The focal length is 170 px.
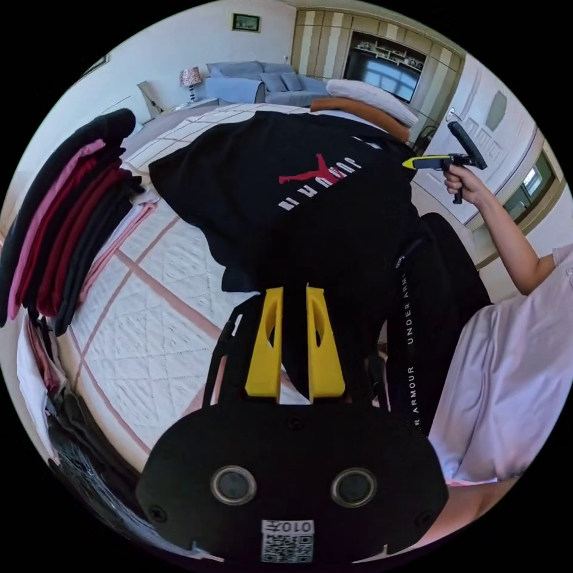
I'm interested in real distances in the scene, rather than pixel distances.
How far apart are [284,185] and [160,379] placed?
29.6 cm

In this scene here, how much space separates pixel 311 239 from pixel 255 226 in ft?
0.230

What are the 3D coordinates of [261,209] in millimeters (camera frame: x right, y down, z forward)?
(-33, -103, 210)

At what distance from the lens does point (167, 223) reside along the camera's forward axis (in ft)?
0.670

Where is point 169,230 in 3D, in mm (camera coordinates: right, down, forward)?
(-165, -80, 198)

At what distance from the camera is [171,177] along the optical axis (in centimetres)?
23.1

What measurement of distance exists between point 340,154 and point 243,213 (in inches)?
10.69

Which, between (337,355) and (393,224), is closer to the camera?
(337,355)

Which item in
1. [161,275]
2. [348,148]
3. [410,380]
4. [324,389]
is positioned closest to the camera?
[324,389]

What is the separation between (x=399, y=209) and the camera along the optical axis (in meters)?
0.283

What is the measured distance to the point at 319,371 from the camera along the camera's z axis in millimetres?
66

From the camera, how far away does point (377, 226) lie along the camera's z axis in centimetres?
23.7

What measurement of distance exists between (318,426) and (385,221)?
12.10 inches

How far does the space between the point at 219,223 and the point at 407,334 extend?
362mm

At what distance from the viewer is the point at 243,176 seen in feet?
0.774

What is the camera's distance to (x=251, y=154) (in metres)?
0.264

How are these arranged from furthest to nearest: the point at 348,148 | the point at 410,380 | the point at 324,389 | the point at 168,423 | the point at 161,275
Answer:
the point at 348,148 > the point at 410,380 > the point at 161,275 > the point at 168,423 > the point at 324,389

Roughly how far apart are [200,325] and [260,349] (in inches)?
4.20

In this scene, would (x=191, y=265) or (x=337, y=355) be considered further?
(x=191, y=265)

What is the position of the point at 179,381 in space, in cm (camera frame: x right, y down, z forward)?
(-10.6, 9.1, 12.9)

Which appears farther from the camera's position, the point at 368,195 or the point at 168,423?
the point at 368,195

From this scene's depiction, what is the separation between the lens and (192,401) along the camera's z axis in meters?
0.124

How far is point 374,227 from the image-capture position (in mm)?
233
